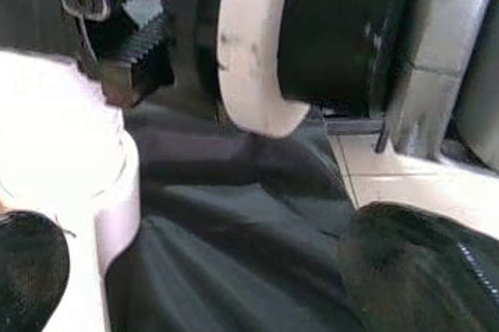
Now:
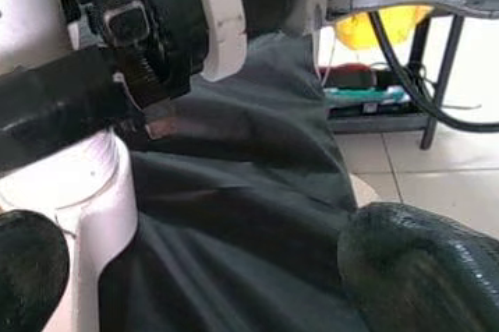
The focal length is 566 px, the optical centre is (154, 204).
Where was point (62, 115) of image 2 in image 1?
moved
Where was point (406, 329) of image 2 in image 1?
on the gripper
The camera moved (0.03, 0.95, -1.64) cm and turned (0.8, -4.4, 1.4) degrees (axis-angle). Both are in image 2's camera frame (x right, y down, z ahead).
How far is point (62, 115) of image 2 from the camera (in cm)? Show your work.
Same point in image 1: it moved, so can't triangulate
Estimated depth ~ 16.2 cm
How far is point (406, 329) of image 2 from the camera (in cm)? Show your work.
Same point in image 1: it moves with the camera, so can't triangulate
Estimated depth ~ 7.9 cm
